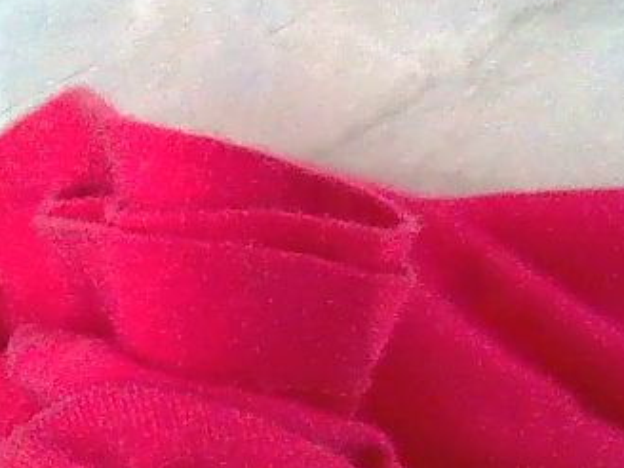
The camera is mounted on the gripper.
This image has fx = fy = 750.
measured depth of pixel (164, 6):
24 cm
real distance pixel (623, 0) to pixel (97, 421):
15 cm
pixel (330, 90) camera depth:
21 cm
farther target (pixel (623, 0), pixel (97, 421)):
pixel (623, 0)
